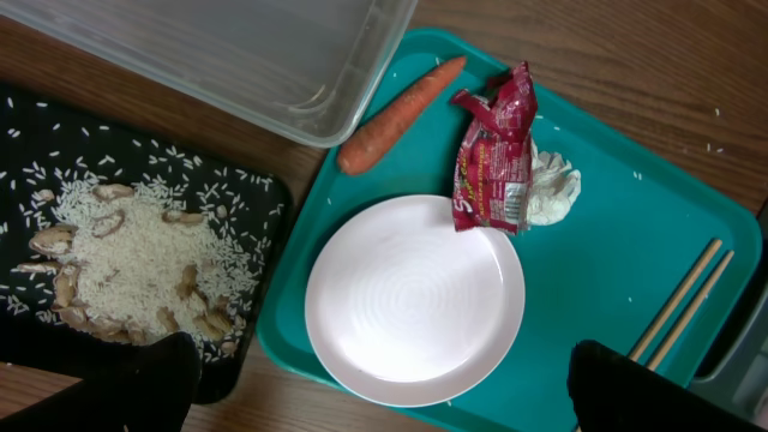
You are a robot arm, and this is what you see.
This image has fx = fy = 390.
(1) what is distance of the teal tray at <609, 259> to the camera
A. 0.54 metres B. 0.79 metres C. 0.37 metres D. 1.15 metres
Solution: C.
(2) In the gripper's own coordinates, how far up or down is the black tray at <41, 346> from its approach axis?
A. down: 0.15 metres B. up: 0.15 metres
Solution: A.
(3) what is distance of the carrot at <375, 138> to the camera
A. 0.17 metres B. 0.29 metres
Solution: B.
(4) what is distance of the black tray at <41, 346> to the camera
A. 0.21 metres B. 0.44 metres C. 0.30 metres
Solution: C.
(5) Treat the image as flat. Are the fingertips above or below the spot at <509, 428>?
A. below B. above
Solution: B.
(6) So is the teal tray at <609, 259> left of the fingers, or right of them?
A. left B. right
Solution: B.
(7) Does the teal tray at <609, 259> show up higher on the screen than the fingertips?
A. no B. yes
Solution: B.
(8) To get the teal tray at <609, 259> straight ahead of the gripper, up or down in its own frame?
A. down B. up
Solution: A.
